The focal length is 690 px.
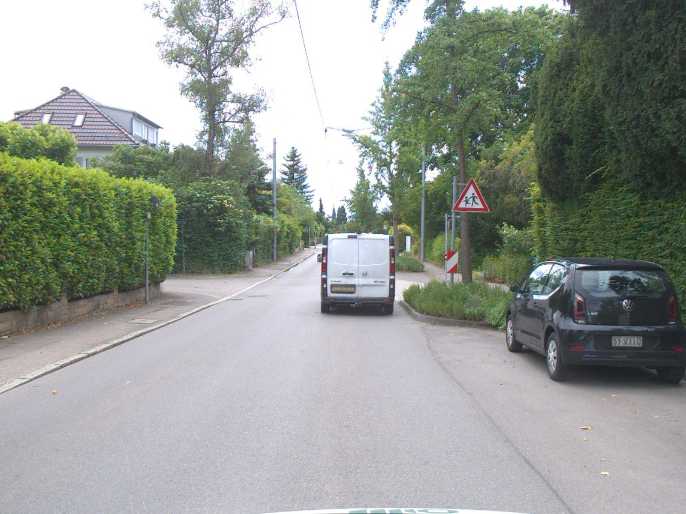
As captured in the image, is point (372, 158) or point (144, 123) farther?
point (144, 123)

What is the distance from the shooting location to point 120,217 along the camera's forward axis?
17140 millimetres

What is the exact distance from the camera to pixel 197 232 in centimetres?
3427

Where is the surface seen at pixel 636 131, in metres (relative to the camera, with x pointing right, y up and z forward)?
(5.24, 2.13, 12.14)

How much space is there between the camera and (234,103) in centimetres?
3645

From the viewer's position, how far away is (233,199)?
115 ft

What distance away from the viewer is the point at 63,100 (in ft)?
153

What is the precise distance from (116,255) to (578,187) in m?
11.7

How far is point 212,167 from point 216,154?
1.26 meters

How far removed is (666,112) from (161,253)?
1471 cm

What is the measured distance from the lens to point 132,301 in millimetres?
19118

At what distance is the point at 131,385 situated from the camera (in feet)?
27.2

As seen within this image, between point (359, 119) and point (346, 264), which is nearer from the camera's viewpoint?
point (346, 264)

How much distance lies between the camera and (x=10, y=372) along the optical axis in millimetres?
9118

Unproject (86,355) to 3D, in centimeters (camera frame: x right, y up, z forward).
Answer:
(-386, -142, 1060)

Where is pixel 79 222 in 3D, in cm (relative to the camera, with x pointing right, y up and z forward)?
(-539, 68, 1436)

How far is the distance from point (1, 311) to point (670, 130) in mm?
11381

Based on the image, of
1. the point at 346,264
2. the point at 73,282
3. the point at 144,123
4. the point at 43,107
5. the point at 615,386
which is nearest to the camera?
the point at 615,386

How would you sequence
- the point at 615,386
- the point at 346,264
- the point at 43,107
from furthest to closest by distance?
the point at 43,107 > the point at 346,264 > the point at 615,386

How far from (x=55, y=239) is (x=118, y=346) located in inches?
118

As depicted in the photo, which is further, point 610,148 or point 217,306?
point 217,306

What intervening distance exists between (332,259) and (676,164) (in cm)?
775

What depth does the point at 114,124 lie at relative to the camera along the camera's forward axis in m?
45.6
